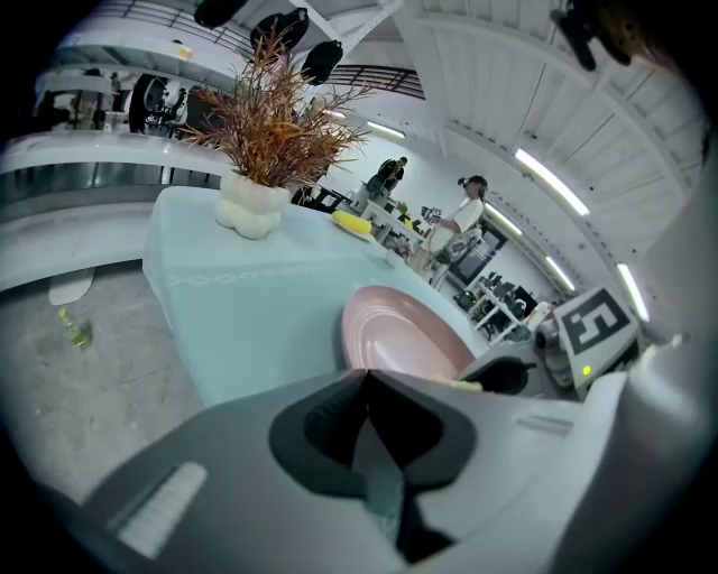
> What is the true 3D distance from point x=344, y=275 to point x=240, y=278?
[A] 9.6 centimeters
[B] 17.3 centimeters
B
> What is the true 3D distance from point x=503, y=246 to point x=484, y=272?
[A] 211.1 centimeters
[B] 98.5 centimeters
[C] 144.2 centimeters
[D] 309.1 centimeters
B
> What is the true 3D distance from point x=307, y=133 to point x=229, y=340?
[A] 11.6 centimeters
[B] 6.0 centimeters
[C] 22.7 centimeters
C
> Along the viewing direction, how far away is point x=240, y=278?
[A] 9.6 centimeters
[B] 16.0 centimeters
B
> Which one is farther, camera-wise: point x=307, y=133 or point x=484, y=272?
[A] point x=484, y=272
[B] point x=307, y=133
A
